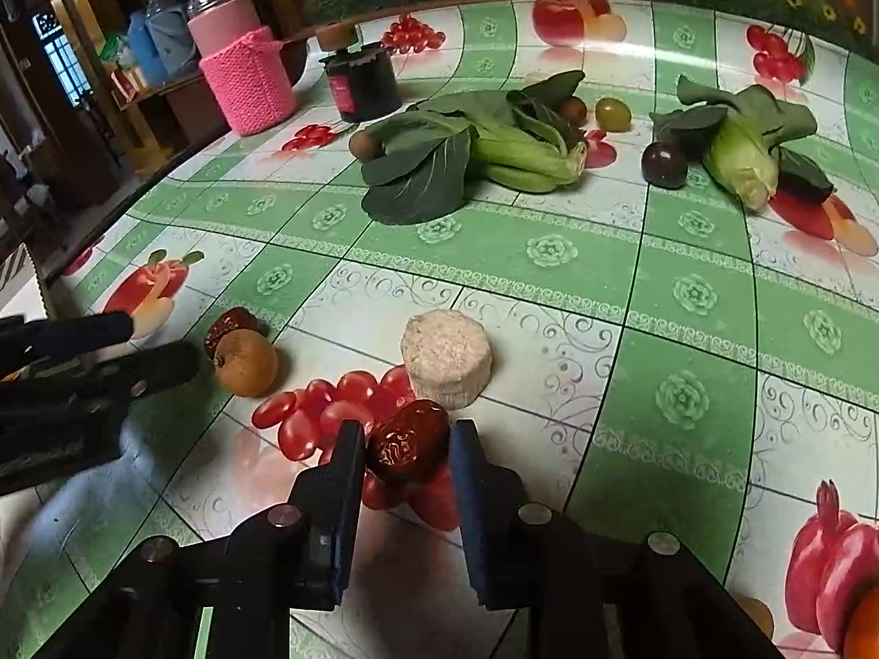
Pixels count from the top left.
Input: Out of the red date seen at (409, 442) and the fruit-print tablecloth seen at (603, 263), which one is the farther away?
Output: the fruit-print tablecloth
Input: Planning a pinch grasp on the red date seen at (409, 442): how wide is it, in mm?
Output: about 30 mm
